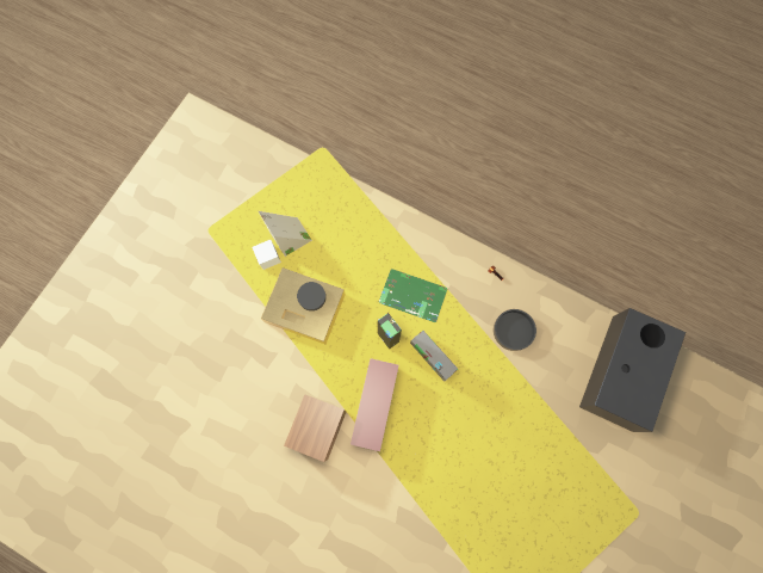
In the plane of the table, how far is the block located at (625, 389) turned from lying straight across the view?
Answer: 65°
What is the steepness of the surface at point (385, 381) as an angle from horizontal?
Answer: 0°
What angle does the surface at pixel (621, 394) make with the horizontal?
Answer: 0°
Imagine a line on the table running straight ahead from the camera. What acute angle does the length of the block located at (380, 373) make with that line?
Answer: 13°
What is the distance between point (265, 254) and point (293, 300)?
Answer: 3.1 inches
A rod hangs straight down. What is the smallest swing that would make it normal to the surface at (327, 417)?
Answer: 0°
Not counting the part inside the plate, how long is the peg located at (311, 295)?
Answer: 0.4 inches
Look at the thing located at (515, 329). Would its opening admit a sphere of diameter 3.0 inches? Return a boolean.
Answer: False
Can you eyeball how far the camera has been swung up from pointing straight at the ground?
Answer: 15°
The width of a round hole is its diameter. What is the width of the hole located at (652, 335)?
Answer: 1.3 inches
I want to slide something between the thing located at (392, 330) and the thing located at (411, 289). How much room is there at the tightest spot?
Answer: 1.1 inches
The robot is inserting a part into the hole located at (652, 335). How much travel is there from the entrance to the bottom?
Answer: 2.0 inches
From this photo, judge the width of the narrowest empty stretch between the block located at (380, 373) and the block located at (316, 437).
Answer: 0.7 inches
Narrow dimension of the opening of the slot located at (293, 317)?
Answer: 0.5 inches
